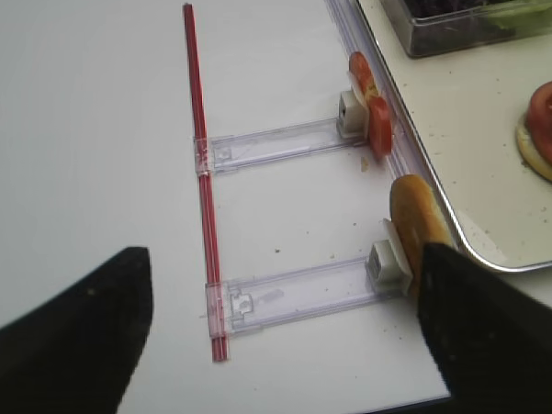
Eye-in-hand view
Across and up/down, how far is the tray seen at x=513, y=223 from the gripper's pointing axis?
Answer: right: 17.8 cm, then down: 9.3 cm
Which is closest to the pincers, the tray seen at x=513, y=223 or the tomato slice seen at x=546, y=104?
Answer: tray
